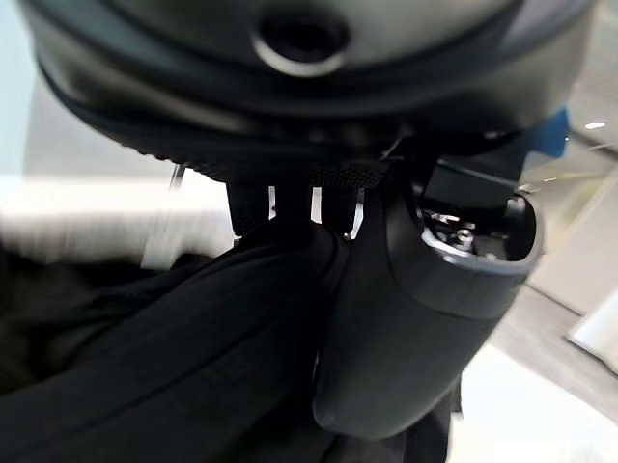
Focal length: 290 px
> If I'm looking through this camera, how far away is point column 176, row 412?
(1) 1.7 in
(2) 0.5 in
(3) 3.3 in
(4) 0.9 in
3
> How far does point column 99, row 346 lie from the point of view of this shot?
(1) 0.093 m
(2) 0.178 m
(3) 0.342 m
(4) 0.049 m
1
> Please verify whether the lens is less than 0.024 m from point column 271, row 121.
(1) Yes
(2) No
2
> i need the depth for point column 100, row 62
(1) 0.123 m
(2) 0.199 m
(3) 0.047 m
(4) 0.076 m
3
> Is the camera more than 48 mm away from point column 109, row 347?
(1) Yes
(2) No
1
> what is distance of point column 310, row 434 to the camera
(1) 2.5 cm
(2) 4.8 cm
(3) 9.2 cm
3
